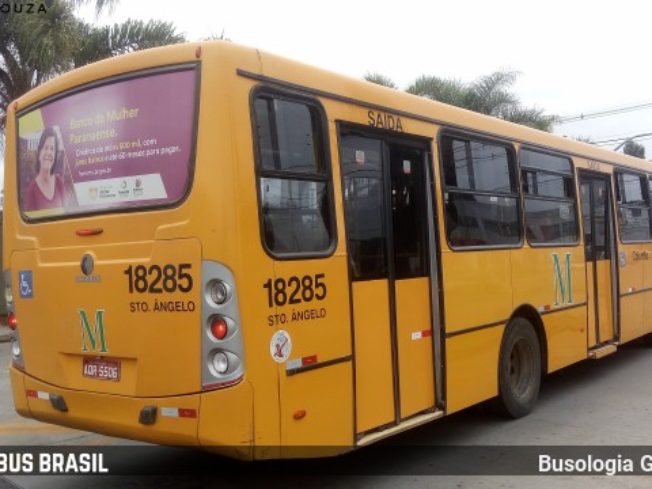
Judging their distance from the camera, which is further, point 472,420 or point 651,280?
point 651,280

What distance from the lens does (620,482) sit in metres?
4.98

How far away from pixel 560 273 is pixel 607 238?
1740 millimetres

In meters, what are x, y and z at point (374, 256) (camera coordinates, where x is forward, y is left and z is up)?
(4.94, -0.35, -0.08)

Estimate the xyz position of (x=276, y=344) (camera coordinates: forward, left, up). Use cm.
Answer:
(404, 30, -60)

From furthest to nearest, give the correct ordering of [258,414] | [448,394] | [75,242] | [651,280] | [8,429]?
[651,280] → [8,429] → [448,394] → [75,242] → [258,414]

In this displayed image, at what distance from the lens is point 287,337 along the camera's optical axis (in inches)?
162

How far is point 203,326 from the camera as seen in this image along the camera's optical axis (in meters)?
3.92

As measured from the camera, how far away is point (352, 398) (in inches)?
180

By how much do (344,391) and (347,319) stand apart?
0.48m

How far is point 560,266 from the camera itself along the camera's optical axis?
7.53 metres

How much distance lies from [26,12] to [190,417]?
11.7m

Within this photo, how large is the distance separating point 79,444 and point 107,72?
3482mm

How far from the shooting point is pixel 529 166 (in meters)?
7.18

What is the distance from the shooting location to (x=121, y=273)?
14.0ft

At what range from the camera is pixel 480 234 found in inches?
244

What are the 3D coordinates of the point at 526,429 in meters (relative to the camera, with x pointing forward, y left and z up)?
(6.38, -1.90, -1.76)

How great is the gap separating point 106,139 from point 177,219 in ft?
2.93

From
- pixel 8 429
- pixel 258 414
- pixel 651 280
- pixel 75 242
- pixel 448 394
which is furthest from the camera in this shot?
pixel 651 280

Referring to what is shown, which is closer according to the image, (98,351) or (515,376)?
(98,351)

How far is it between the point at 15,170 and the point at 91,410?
206 cm

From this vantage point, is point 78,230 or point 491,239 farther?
point 491,239

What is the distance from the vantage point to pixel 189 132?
4084 mm
